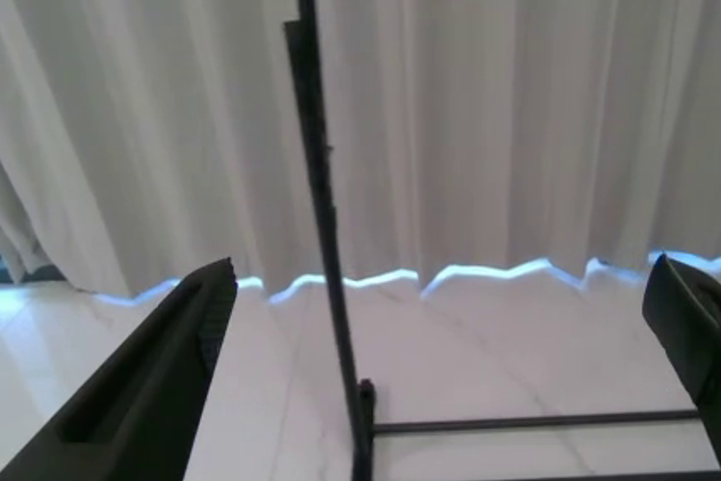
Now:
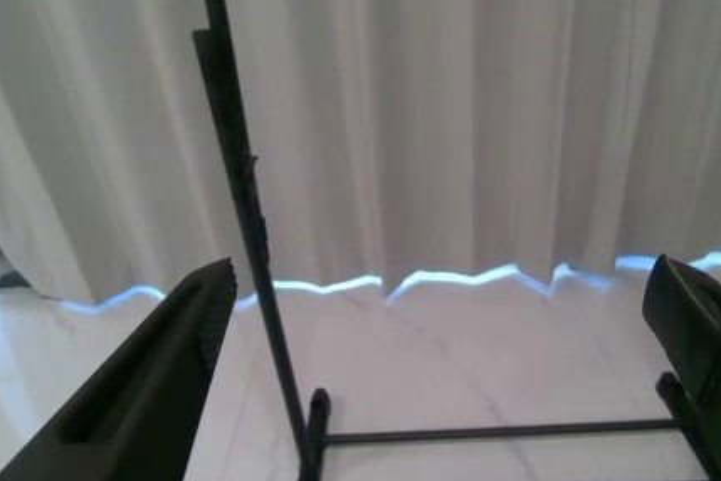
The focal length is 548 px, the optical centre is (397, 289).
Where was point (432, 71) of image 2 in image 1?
[474, 67]
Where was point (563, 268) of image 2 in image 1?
[595, 262]
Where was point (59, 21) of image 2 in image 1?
[107, 15]
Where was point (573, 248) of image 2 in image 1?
[606, 243]
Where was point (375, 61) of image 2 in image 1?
[419, 56]
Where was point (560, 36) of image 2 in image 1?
[602, 32]
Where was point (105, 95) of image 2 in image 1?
[149, 88]
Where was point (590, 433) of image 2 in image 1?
[636, 422]
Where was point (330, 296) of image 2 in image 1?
[364, 290]
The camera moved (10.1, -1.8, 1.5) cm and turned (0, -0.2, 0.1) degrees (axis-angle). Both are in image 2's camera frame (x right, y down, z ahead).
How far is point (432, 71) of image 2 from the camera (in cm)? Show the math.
Same point in image 1: (474, 67)
Lens distortion: small
Corrected for the turn = (474, 67) rotated by (0, 0.2, -0.1) degrees = (476, 67)
Parallax in x = 476 - 432 = 44 px
Pixels from centre = 476 - 397 = 79 px
Depth = (focal length × move right - pixels from centre × move ahead) / parallax = (548 × 10.1 - 79 × 1.5) / 44 = (5534.8 - 118.5) / 44 = 5416.3 / 44 = 123.1 cm
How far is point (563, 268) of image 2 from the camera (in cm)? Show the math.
Same point in image 1: (595, 262)
Lens distortion: small
Corrected for the turn = (595, 262) rotated by (0, 0.2, -0.1) degrees = (597, 262)
Parallax in x = 597 - 563 = 34 px
Pixels from centre = 597 - 397 = 200 px
Depth = (focal length × move right - pixels from centre × move ahead) / parallax = (548 × 10.1 - 200 × 1.5) / 34 = (5534.8 - 300) / 34 = 5234.8 / 34 = 154.0 cm
